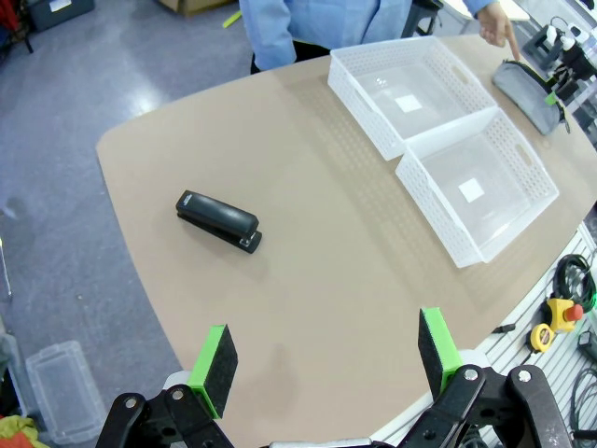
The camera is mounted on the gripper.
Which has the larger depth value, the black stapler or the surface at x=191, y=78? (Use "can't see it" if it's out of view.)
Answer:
surface at x=191, y=78
